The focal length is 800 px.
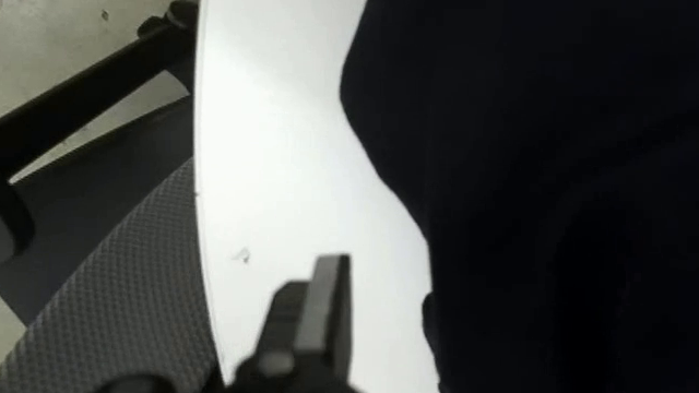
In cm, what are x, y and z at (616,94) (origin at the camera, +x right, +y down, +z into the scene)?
(6.6, -2.5, 19.3)

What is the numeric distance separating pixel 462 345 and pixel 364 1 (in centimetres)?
10.2

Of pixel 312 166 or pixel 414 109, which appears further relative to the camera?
pixel 312 166

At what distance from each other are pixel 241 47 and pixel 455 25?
72 millimetres

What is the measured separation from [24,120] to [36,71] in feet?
2.782

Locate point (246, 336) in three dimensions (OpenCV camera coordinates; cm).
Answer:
(-3.8, 5.3, 30.7)

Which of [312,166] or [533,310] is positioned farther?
[312,166]

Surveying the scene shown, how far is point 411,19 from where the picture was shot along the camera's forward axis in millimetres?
215

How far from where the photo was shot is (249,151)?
265mm

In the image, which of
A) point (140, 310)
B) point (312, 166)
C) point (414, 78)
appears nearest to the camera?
point (414, 78)

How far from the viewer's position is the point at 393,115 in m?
0.227

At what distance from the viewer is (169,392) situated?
0.109 m

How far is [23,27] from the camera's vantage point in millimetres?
1325

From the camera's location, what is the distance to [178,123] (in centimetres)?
68.0

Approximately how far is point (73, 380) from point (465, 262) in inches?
7.76

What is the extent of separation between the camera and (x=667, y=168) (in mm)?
191

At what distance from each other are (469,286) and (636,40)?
0.078 metres

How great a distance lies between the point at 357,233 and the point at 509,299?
0.230 feet

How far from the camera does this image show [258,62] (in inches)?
9.79

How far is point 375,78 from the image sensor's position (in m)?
0.226

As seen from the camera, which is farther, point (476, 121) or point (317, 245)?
point (317, 245)

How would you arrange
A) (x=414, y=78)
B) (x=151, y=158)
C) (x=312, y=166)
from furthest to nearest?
1. (x=151, y=158)
2. (x=312, y=166)
3. (x=414, y=78)

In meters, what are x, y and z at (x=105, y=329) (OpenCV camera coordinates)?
(-0.108, 0.059, 0.370)
